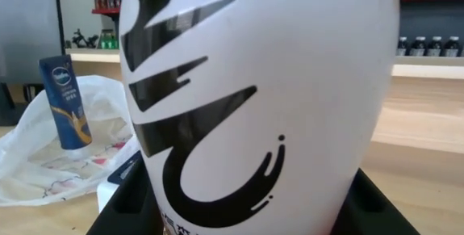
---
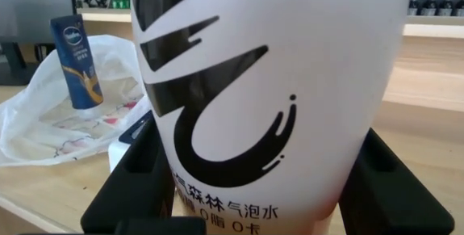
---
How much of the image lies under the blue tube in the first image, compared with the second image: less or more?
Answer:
less
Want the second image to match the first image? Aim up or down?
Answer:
up
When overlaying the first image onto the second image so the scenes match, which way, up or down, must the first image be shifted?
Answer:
up
